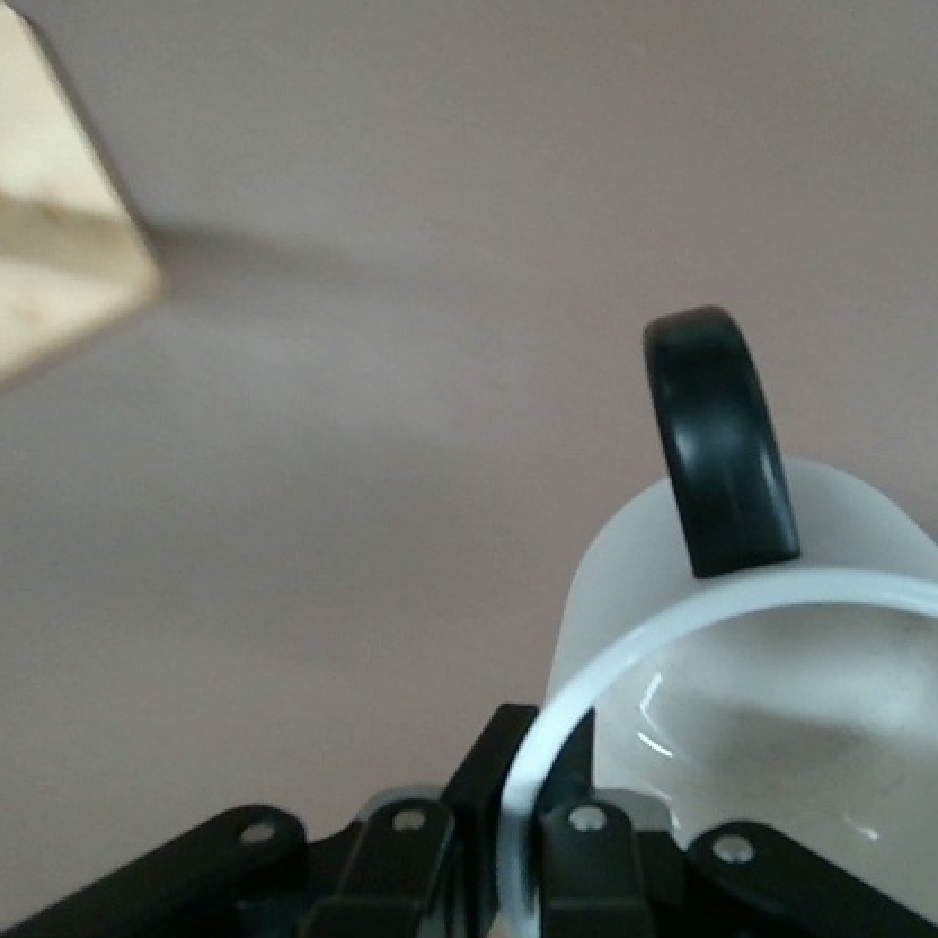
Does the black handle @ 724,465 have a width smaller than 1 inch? Yes.
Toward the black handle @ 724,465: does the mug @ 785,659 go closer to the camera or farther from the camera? Closer.
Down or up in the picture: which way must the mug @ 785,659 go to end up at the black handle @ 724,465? Up.
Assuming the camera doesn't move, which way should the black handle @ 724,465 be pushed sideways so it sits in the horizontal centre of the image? Left.
